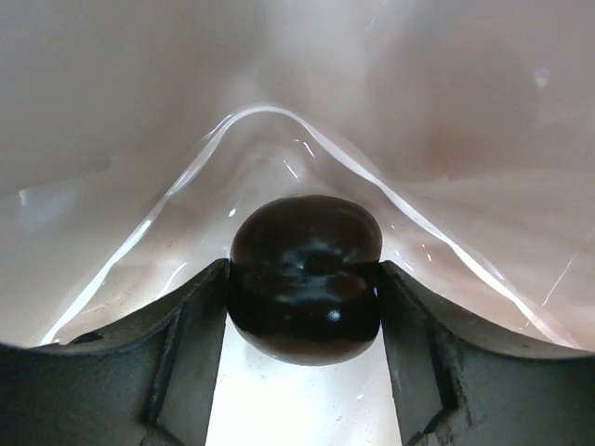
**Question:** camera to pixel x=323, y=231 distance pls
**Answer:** 12.9 centimeters.

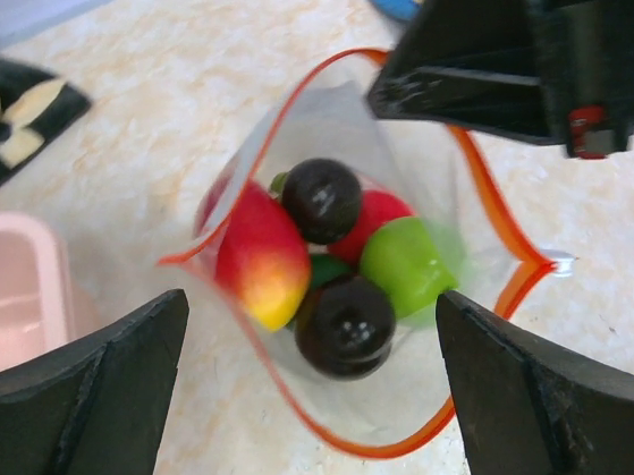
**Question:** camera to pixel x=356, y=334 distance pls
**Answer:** 25.3 centimeters.

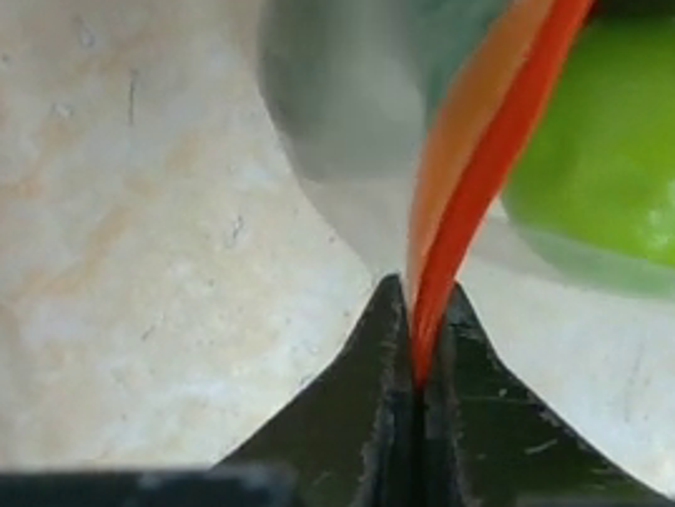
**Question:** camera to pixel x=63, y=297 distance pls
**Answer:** 33.3 centimeters.

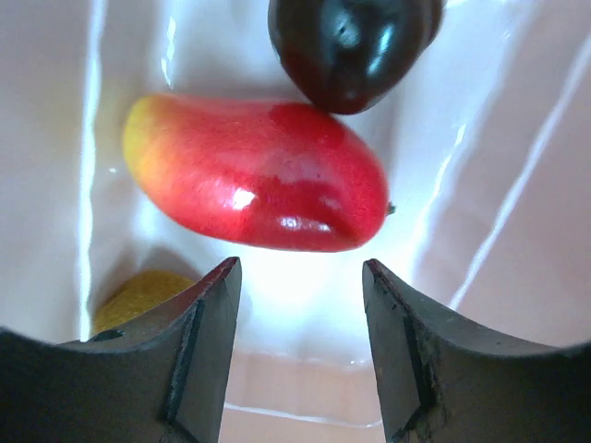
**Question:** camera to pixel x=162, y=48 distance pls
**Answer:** 16.5 centimeters.

